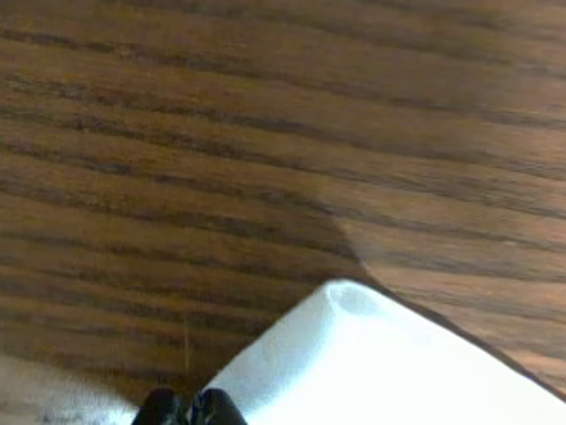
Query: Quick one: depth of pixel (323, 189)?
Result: 0.095 m
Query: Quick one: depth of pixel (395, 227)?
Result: 0.099 m
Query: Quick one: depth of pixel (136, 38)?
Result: 0.084 m
